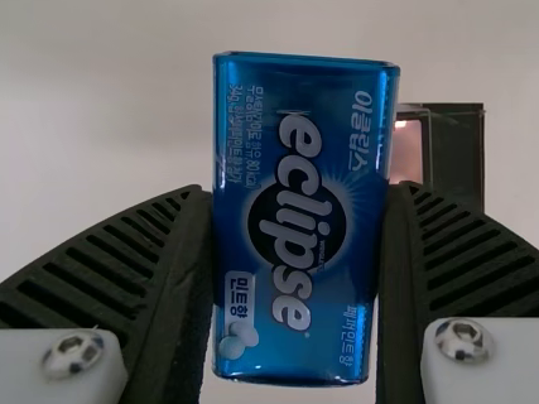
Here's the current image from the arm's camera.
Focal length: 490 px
In the real world, how long is the blue box, in millimeters? Don't use digits. Answer: seventy-six millimetres
Give me the width of the blue box, please. (Unit: millimeters) Don't use digits. Answer: thirty-seven millimetres
